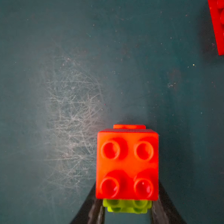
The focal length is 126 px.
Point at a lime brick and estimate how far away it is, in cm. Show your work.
Position in the image: (127, 207)
Opposite edges: (104, 206), (151, 207)
Size in pixels = sqrt((151 - 104)**2 + (207 - 206)**2) = 47 px
True size ~ 2.8 cm
Distance from the camera = focal length * true size / size in pixels = 126 * 2.8 / 47 = 7.5 cm
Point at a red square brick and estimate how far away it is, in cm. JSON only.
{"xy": [127, 165], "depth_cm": 7.0}
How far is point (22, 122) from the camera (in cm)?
14.9
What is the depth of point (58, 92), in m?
0.149
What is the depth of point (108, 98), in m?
0.146
